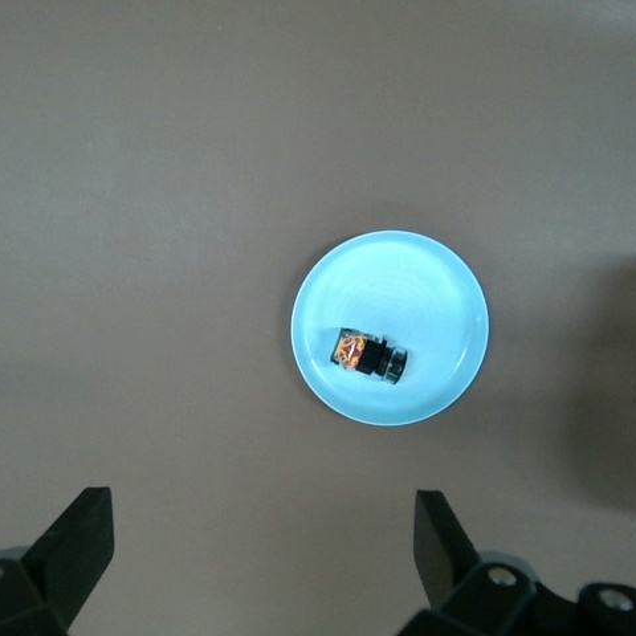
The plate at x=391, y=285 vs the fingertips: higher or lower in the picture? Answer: higher
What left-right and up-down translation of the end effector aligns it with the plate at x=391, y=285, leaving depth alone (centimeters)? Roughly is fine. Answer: 10 centimetres right, then 7 centimetres up
